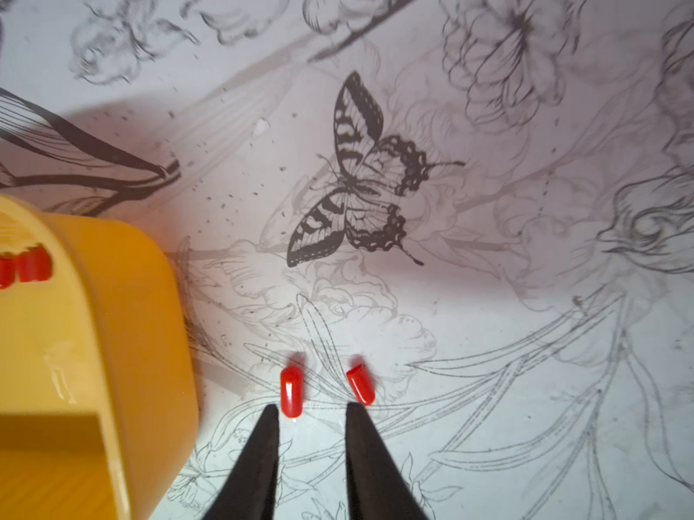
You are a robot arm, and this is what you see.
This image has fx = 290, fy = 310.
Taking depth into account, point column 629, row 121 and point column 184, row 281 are 0.217 m apart.
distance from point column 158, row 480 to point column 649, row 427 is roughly 0.211 m
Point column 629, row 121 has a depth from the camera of 0.130 m.
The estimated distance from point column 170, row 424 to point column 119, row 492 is 0.031 m.
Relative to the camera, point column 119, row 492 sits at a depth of 0.098 m.
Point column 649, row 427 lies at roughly 0.142 m from the camera.
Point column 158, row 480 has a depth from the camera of 0.117 m.
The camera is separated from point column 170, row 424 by 0.127 m.
